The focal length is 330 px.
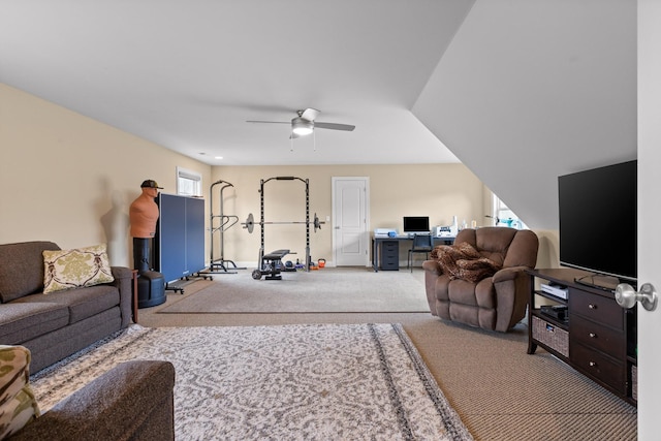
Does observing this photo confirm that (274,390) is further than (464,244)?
No

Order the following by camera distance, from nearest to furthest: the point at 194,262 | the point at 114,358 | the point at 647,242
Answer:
the point at 647,242 → the point at 114,358 → the point at 194,262

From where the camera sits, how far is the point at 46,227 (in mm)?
3430

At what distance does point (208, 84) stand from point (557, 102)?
2.71m

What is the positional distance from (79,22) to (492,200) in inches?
275

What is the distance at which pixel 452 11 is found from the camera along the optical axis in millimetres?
1927

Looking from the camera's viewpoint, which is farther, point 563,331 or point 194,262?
point 194,262

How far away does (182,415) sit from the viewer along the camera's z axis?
6.15 ft

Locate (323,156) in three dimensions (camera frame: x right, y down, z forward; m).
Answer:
(-0.13, -1.26, 6.50)

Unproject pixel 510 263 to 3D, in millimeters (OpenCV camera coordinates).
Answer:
(1820, 438, 3346)

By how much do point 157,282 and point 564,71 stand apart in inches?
179

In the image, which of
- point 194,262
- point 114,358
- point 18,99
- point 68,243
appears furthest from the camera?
point 194,262

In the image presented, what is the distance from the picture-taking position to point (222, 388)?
216 cm

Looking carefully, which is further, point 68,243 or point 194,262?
point 194,262

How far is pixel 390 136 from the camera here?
195 inches

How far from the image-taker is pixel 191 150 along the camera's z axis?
19.2 ft

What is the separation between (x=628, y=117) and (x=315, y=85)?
7.31 feet

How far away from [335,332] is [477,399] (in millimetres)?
1414

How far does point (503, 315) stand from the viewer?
3.03 m

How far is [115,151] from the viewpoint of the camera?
442cm

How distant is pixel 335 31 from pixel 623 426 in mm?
2813

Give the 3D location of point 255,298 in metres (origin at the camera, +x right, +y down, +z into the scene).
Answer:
(-1.03, 1.08, 4.57)

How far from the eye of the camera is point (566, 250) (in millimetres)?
2580
